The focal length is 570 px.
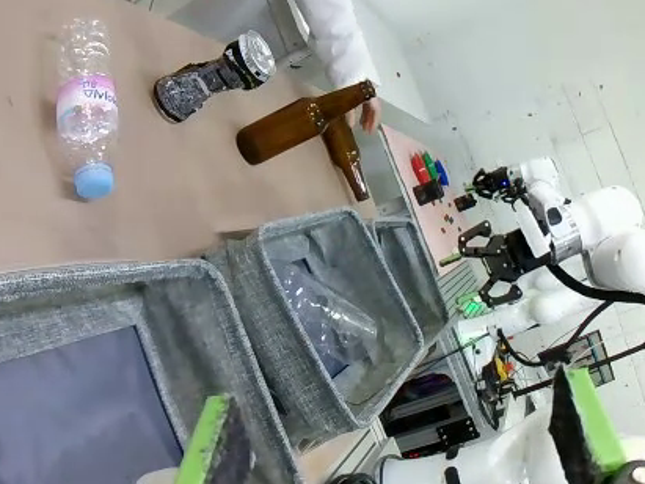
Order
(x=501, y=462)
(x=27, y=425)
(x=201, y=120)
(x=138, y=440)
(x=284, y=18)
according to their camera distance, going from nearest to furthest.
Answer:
(x=27, y=425) < (x=138, y=440) < (x=201, y=120) < (x=501, y=462) < (x=284, y=18)

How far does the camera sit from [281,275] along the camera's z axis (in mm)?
707

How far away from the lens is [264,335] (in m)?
0.522

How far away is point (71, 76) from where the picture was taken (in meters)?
0.453

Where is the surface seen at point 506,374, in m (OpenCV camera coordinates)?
(0.762, 0.558, 2.251)

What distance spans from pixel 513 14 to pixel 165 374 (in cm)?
356.5

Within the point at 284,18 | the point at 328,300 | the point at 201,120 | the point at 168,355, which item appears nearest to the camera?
the point at 168,355

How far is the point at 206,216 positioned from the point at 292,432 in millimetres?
250

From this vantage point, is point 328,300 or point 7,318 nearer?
point 7,318

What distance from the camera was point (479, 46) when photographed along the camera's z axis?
3459 mm

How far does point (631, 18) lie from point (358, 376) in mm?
3399

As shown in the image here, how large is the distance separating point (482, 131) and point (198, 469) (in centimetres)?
363.0

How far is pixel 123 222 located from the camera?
49.2 cm

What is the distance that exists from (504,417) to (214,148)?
181.4 centimetres

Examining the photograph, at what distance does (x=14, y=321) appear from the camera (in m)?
0.345

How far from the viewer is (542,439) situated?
0.855 m

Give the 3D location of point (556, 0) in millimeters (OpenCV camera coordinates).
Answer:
(1482, -1571, 3236)

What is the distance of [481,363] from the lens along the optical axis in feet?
6.727

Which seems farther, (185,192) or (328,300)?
(328,300)

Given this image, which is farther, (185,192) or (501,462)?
(501,462)

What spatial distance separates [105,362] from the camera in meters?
0.412

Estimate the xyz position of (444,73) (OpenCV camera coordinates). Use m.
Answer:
(0.788, -1.109, 3.558)

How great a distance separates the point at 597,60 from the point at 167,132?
10.979ft
